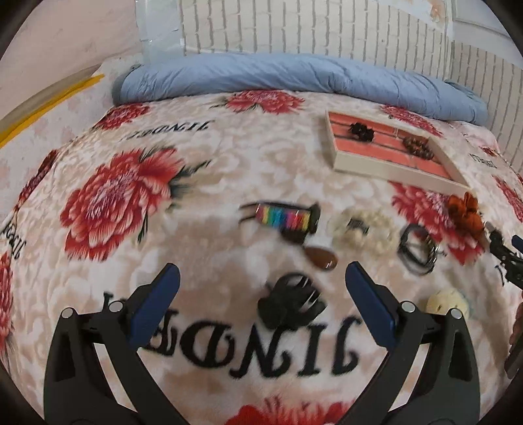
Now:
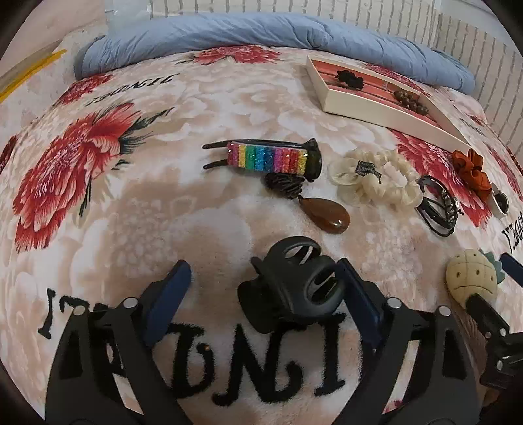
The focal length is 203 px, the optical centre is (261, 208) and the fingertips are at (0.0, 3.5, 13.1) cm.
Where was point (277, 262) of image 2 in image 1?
[282, 287]
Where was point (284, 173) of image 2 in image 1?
[293, 230]
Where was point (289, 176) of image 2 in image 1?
[296, 232]
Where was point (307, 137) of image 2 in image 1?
[314, 197]
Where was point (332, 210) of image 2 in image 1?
[325, 255]
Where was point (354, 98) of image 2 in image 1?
[359, 160]
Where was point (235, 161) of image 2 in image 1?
[260, 218]
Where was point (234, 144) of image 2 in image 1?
[260, 206]
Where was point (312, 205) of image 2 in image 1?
[311, 251]
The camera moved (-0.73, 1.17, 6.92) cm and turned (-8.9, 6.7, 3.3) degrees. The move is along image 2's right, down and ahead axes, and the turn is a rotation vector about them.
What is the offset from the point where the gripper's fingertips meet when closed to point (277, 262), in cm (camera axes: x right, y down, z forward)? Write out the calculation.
In image 1: (282, 287)
Lens distortion: too large to triangulate
Depth by eye: about 9.6 cm
Right of the camera = (x - centre x) * depth / focal length = (277 - 261) * 9.6 / 203 = 0.8 cm
Down from the camera = (y - centre y) * depth / focal length = (262 - 208) * 9.6 / 203 = 2.6 cm
Offset = (right, down, depth) - fingertips = (0.8, 2.6, 9.6) - (0.0, 3.5, 13.1) = (0.8, -0.9, -3.5) cm
If I closed now, would that point be between the fingertips? maybe
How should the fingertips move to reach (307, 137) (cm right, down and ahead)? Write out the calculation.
In image 1: (314, 197)
Lens distortion: too large to triangulate
Depth by eye: about 18.5 cm
Right of the camera: about 4.4 cm
Down from the camera: about -6.9 cm
Offset = (right, down, depth) - fingertips = (4.4, -6.9, 18.5) - (0.0, 3.5, 13.1) = (4.4, -10.4, 5.4) cm
If I closed now, would that point be between the fingertips? no
